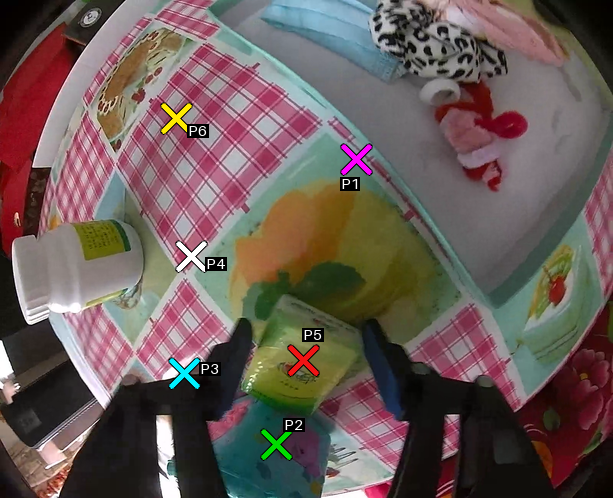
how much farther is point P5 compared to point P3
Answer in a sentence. Point P5 is more remote from the camera than point P3 by 1.4 in.
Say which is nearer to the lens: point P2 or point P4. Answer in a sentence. Between point P4 and point P2, the nearer to the camera turns out to be point P2.
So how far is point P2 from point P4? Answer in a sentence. The vector from point P2 to point P4 has a length of 4.7 in.
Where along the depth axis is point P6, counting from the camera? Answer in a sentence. From the viewpoint of this photo, point P6 is 4.6 in away.
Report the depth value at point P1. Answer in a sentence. From where the picture was taken, point P1 is about 4.0 in away.
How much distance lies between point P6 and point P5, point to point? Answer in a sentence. The distance of point P6 from point P5 is about 6.5 in.
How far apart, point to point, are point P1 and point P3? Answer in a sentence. Measured point to point, point P1 and point P3 are 4.6 in apart.
